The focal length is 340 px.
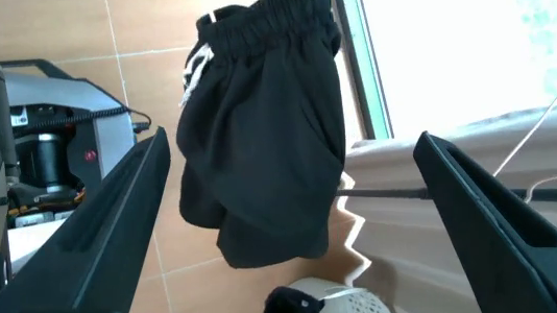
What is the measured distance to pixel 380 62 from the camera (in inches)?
60.04

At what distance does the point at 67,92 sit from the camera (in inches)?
35.57

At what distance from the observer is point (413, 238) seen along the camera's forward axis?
3.593 feet

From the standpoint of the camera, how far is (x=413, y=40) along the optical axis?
4.512ft

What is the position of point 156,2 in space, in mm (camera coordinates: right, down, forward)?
(-470, -593, 1271)

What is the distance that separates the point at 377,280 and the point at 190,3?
1.31 m

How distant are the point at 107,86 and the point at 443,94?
4.087ft

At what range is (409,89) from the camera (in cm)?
145.3

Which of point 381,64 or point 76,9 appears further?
point 381,64

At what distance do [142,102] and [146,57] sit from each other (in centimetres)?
17.1

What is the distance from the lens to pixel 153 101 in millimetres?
1243

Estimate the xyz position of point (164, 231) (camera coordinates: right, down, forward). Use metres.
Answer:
(-0.429, 0.278, 1.233)

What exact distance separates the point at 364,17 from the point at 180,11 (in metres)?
0.80

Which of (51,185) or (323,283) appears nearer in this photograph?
(51,185)

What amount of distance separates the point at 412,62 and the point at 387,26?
217 millimetres

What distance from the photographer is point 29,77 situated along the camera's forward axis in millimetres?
881

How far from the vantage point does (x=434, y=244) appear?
100.0 centimetres

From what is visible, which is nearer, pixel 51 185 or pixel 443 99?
pixel 51 185

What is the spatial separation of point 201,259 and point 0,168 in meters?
0.97

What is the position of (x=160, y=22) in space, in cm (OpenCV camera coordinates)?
(-45.7, -51.5, 126.9)

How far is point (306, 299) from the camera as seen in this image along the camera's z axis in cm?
103.9
